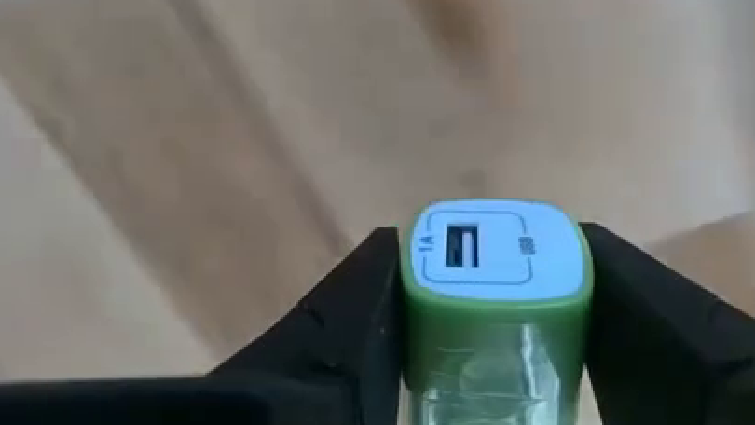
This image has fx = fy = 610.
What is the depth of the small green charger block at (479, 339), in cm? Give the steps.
Real size ≈ 2.5 cm
Opposite edges: (407, 342), (586, 335)
Apparent size = √((586 − 407)² + (342 − 335)²) = 179 px
Depth = focal length × real size ÷ apparent size = 610 × 2.5 ÷ 179 = 8.5 cm
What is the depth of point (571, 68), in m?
0.121
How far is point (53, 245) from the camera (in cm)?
12.6
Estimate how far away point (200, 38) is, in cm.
11.0
